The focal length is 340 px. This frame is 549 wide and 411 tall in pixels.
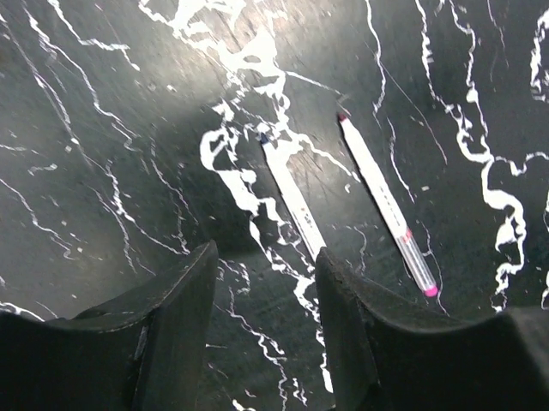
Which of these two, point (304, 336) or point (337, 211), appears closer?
point (337, 211)

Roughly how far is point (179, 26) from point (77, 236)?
0.395ft

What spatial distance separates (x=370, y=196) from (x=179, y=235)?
11.2 cm

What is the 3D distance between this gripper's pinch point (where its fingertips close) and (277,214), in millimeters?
47

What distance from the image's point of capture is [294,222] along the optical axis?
0.196 meters

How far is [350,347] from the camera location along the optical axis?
8.3cm

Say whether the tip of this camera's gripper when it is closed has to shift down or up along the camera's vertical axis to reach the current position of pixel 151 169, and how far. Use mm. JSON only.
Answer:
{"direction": "up", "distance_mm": 39}

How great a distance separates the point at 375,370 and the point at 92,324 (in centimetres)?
5.4

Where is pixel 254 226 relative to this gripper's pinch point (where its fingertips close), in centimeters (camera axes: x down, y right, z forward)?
(-0.8, -0.6, 4.4)

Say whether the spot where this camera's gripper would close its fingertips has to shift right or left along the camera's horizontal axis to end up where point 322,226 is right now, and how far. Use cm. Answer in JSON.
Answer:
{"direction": "right", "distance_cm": 3.4}

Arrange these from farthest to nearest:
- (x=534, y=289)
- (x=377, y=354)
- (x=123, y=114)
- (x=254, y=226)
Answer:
(x=534, y=289) → (x=254, y=226) → (x=123, y=114) → (x=377, y=354)

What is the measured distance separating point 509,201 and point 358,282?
174 mm

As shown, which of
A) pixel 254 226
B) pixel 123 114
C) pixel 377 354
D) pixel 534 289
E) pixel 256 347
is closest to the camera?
pixel 377 354

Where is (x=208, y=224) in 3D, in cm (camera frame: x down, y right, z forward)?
(1.0, -3.4, 18.9)

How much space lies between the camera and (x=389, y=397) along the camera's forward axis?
6.4 cm

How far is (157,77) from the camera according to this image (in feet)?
0.533

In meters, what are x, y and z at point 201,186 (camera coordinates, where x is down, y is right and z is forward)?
(-0.012, -0.036, 0.182)

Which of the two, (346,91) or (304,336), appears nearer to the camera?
(346,91)

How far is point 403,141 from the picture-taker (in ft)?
0.627

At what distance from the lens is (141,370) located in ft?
0.214

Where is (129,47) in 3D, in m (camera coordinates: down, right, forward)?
(-0.075, -0.065, 0.157)

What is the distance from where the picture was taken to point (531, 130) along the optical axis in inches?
7.91

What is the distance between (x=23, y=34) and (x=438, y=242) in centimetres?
25.0

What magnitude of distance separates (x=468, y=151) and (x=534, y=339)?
0.647 ft

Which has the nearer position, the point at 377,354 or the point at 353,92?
the point at 377,354

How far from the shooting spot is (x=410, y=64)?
0.178 metres

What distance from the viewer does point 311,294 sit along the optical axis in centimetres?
21.3
